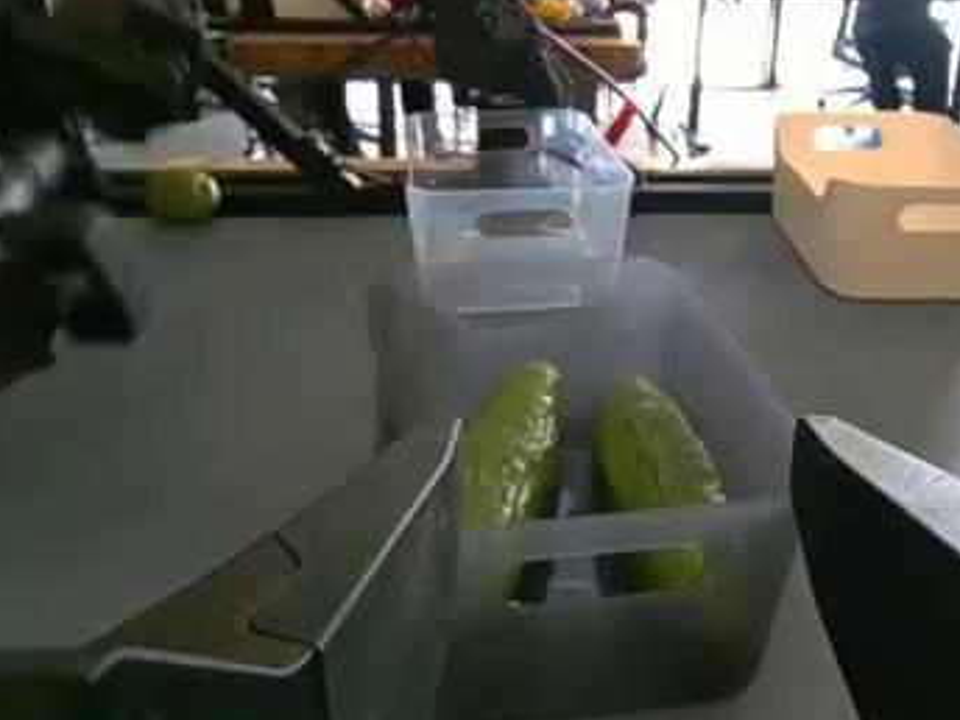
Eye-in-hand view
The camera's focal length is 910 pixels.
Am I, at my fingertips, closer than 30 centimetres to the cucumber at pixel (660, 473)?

yes

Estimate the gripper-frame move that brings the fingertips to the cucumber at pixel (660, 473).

right 2.2 centimetres, then down 11.4 centimetres, then forward 19.5 centimetres

